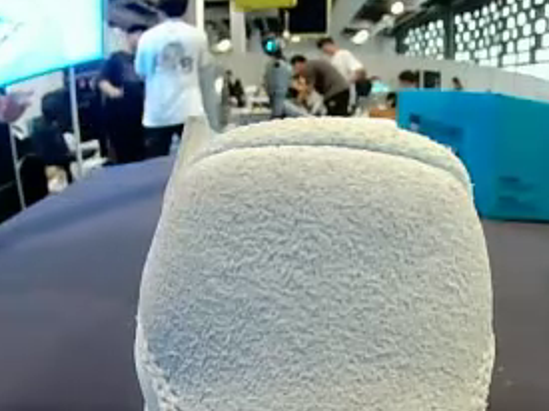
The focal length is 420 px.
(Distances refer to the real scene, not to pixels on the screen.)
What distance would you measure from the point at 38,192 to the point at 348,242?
12.106 ft

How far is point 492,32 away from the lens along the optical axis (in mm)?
6141

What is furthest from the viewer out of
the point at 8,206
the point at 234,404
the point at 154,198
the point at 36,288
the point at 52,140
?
the point at 52,140

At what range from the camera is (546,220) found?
41.2cm

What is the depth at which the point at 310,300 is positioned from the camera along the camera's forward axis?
68 mm

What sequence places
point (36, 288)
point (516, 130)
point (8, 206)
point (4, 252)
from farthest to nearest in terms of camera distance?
1. point (8, 206)
2. point (4, 252)
3. point (516, 130)
4. point (36, 288)

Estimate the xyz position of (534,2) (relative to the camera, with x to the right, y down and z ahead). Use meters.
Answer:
(3.852, -3.517, 5.209)

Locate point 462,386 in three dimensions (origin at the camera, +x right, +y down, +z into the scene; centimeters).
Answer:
(3.4, 3.1, 6.4)

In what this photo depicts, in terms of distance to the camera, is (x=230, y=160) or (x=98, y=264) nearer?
(x=230, y=160)

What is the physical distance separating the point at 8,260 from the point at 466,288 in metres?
0.447

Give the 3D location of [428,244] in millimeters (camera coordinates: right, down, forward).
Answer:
(27, 6, 71)

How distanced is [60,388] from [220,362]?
0.539 feet

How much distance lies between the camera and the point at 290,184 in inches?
2.93

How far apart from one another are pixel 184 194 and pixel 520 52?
7224mm

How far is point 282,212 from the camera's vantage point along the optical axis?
0.073 m

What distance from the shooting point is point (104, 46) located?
186.2cm

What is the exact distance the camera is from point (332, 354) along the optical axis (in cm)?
6.5

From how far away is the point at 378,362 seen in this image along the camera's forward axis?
6.4cm

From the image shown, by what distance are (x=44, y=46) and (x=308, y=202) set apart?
89.53 inches

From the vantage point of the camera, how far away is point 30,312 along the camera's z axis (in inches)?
10.39

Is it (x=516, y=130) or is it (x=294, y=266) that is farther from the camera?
(x=516, y=130)

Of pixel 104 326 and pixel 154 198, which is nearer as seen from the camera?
pixel 104 326

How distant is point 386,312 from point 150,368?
0.143ft
